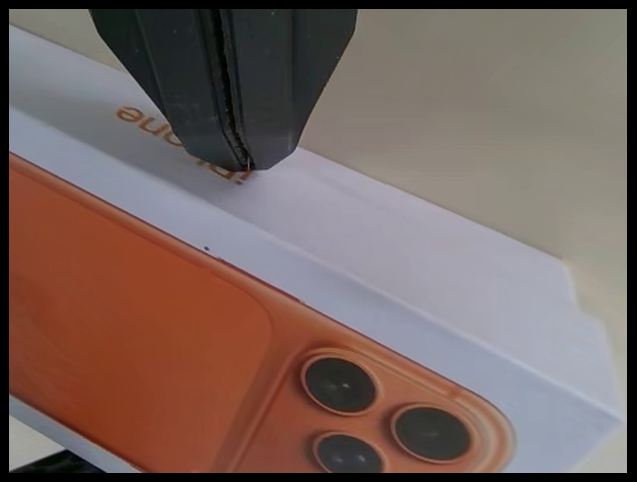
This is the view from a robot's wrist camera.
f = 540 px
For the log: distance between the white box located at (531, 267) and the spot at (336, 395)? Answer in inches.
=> 1.8
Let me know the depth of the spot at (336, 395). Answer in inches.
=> 3.8
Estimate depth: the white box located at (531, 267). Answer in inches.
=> 4.2
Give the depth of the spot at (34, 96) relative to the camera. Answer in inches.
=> 3.6
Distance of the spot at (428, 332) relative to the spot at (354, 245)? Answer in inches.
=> 0.7
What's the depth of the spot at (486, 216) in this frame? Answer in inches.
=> 4.5
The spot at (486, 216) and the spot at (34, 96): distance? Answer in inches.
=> 3.6
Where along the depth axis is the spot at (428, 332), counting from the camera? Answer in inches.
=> 3.3
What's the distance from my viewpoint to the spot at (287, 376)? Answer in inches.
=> 3.8
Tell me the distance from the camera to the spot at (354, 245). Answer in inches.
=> 3.6
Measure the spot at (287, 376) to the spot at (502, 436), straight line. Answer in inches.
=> 1.4
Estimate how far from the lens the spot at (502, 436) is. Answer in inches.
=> 3.5
